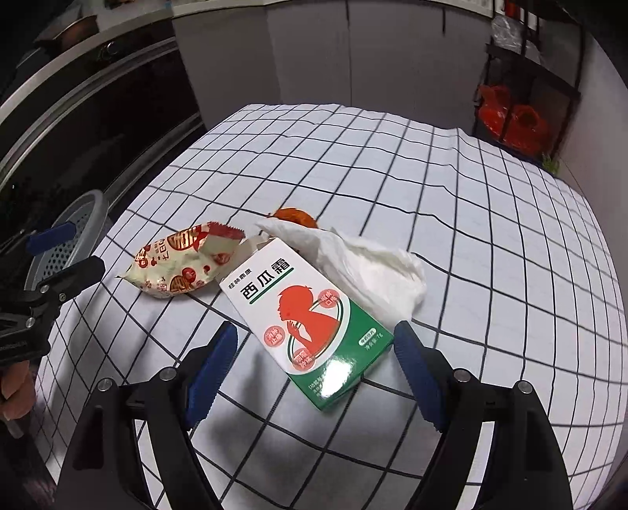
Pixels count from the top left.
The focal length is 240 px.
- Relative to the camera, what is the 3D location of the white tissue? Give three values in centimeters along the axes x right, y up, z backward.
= (4.0, -0.8, -13.5)
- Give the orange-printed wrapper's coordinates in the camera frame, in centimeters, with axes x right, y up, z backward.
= (-9.3, 0.3, -14.9)
